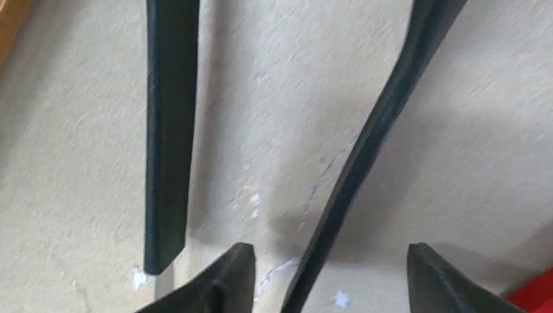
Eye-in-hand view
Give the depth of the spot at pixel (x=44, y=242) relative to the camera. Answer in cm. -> 18.5 centimetres.
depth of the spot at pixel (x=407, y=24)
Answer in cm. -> 14.0 centimetres.
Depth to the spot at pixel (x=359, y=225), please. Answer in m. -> 0.159 metres.
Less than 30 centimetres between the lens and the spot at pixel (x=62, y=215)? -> Yes.
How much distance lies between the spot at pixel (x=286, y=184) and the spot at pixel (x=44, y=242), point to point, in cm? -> 9.0 centimetres.
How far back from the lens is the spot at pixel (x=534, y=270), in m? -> 0.151 metres.
